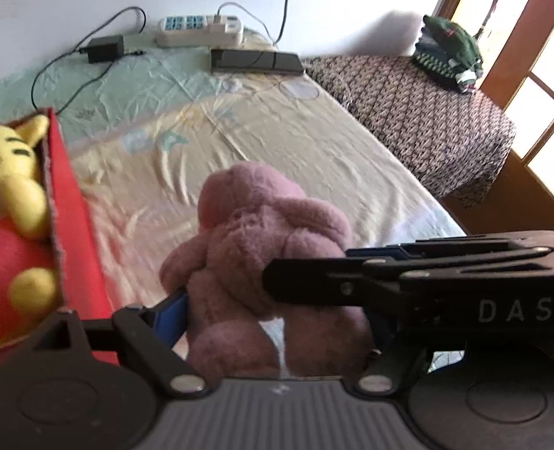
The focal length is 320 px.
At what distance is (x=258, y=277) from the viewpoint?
0.421 feet

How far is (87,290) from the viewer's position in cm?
18.5

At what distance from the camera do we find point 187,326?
0.418 ft

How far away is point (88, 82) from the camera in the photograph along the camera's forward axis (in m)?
0.43

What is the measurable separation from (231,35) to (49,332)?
0.60m

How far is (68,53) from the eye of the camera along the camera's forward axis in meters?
0.46

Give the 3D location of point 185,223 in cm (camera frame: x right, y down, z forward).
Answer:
(-9.4, -0.1, 32.0)

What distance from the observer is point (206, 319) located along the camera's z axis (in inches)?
4.87

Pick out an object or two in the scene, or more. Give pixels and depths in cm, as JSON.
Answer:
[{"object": "black adapter", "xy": [105, 49], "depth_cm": 44.6}, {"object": "black bar", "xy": [256, 62], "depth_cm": 51.0}, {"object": "patterned cover", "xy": [415, 107], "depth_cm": 79.9}, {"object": "power strip", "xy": [200, 29], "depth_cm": 50.6}, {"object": "bed sheet", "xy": [295, 150], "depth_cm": 41.0}, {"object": "pink plush bear", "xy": [260, 253], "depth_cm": 13.1}]

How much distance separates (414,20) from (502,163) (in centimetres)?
67.4

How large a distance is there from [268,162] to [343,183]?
0.10 metres

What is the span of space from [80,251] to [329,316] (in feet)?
0.61

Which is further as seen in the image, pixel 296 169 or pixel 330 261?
pixel 296 169

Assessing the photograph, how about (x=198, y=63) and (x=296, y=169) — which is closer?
(x=296, y=169)

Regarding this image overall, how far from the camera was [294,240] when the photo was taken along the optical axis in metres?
0.13

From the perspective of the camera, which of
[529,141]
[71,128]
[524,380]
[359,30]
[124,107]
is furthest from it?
[529,141]

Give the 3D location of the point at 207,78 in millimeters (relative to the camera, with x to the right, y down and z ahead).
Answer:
(-113, -236, 473)

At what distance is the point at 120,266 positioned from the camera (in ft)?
0.92
